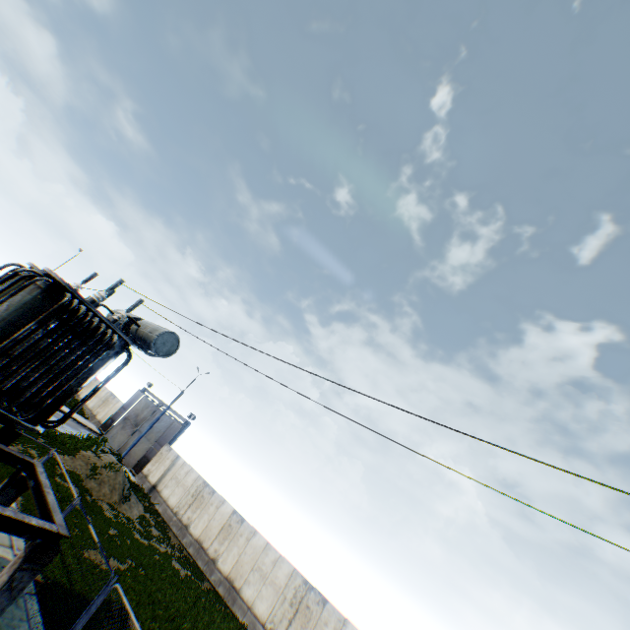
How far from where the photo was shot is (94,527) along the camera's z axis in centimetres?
1473

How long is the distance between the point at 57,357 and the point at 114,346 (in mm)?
1405

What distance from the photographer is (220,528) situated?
21.7 meters

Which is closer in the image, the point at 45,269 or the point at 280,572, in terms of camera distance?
the point at 45,269

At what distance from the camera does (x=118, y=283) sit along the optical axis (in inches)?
331

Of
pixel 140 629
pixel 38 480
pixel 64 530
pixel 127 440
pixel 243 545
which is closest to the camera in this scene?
pixel 64 530

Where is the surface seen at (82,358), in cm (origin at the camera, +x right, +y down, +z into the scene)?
(-548, 103, 741)

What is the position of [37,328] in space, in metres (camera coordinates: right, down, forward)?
(-6.28, 0.30, 7.14)

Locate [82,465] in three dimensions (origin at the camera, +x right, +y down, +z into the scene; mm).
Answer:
(-13973, 9010, 18906)

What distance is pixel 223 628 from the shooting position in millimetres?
15016

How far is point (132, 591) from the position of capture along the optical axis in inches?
496

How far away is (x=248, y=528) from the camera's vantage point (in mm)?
20953

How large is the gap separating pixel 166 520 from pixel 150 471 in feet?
18.3

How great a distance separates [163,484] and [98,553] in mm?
13305

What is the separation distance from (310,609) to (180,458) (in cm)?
1605

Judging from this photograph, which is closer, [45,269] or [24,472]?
[24,472]

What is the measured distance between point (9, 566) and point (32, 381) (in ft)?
12.8

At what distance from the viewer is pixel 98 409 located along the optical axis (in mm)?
37562

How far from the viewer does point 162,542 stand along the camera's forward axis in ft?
65.4

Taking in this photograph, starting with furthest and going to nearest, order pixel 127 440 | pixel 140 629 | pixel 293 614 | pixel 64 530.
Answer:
pixel 127 440 → pixel 293 614 → pixel 140 629 → pixel 64 530

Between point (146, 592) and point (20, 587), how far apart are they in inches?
486

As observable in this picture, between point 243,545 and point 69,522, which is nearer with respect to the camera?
point 69,522

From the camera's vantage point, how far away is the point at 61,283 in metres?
7.38
